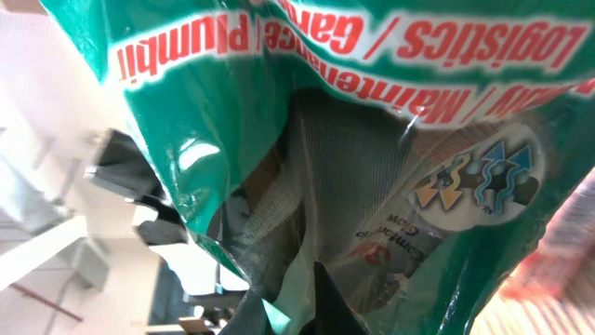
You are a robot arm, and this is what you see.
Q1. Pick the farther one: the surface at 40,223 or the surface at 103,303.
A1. The surface at 103,303.

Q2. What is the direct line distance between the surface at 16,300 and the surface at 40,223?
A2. Approx. 2.4 feet.

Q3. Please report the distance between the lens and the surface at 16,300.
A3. Approx. 9.4 feet.

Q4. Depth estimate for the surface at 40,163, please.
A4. Approx. 9.7 feet.

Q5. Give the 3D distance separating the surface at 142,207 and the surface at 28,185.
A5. Approx. 11.1 feet.

